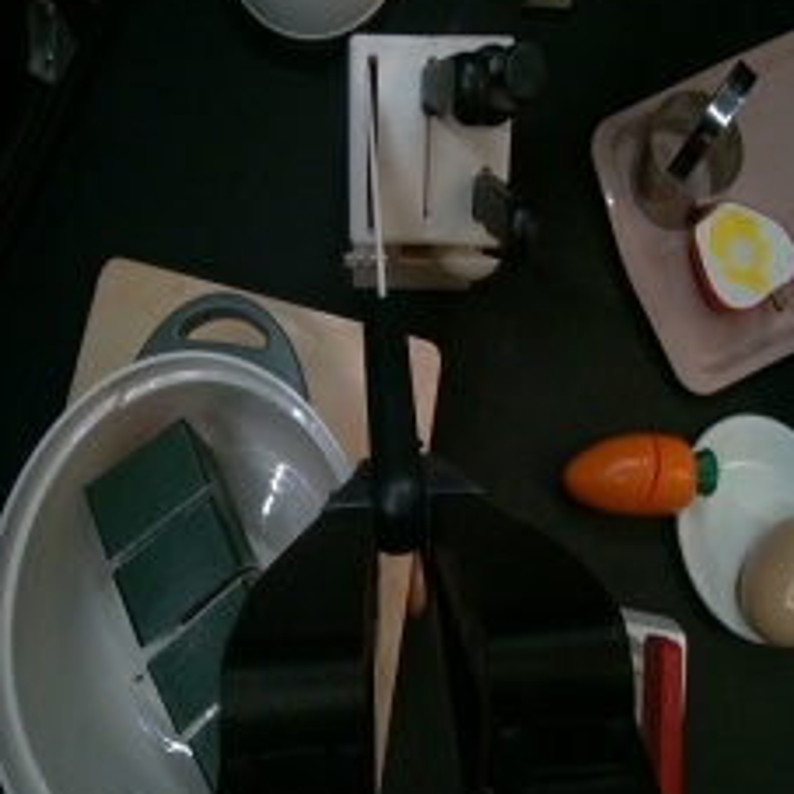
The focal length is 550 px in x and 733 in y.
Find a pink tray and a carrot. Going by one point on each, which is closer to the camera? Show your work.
Pink tray: pixel (778, 131), depth ~ 34.8 cm
Carrot: pixel (631, 473), depth ~ 29.2 cm
Compare the depths: 29.2 < 34.8
Answer: carrot
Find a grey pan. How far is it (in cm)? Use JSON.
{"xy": [145, 561], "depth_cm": 17.0}
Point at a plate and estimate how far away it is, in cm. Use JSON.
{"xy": [725, 543], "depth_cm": 30.8}
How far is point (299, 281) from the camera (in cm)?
33.9
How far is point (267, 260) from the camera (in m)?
0.341
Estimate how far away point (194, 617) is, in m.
0.168
